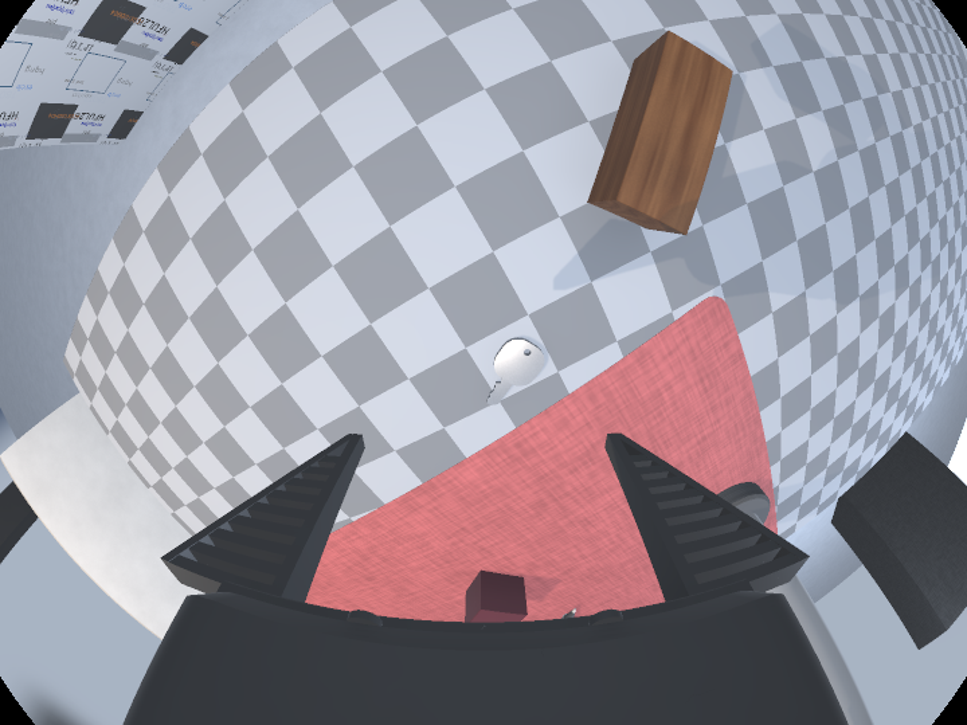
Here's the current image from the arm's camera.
Should the end effector go left or right so it's aligned with the point at [466, 387]? Format: JSON
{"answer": "left"}
Should the end effector go left or right so it's aligned with the block at [664, 136]? Format: JSON
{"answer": "right"}
Should the end effector go left or right so it's aligned with the key at [515, 367]? Format: JSON
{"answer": "right"}
Should the end effector go left or right so it's aligned with the block at [496, 598]? Format: JSON
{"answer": "right"}
Should the end effector go left or right so it's aligned with the point at [649, 326]? Format: JSON
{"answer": "right"}
Should the end effector go left or right so it's aligned with the point at [190, 437]? Format: JSON
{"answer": "left"}
What's the camera depth reading for the block at [664, 136]? (in centimeters) Format: JSON
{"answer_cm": 11.4}
